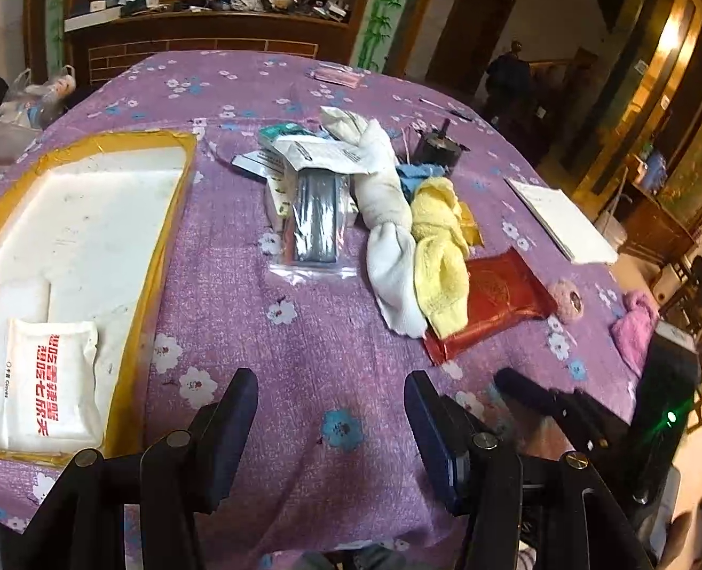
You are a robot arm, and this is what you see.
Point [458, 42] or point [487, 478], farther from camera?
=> Point [458, 42]
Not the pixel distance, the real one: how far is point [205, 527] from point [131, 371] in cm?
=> 8.5 centimetres
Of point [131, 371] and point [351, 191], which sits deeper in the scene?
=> Point [351, 191]
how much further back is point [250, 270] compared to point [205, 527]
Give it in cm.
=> 11.2 centimetres
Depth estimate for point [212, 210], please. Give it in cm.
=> 25.9 centimetres
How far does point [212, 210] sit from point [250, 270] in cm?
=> 7.7 centimetres
